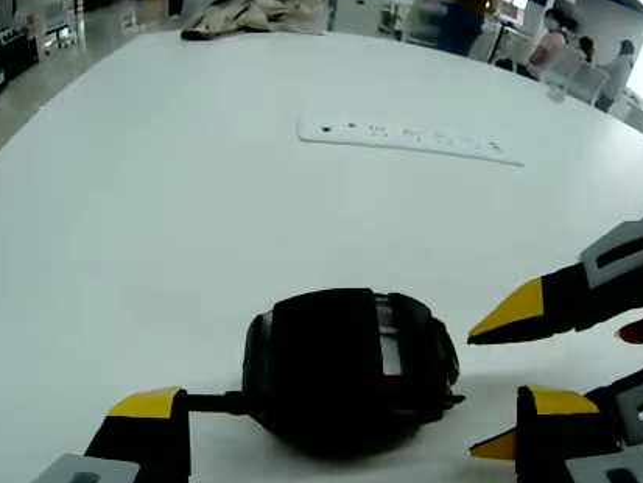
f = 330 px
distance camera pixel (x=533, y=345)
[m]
From the lens, pixel (x=533, y=345) is about 0.195 m away.

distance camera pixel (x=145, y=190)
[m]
From the lens, pixel (x=145, y=190) is about 0.262 m away.

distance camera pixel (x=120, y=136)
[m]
From the lens, pixel (x=120, y=136) is about 0.321 m away.

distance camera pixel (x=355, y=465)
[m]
From the lens, pixel (x=355, y=465) is about 0.142 m away.

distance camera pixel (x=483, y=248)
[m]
From the lens, pixel (x=483, y=248) is about 0.256 m away.

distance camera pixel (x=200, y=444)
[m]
From the lens, pixel (x=200, y=444) is about 0.141 m away.

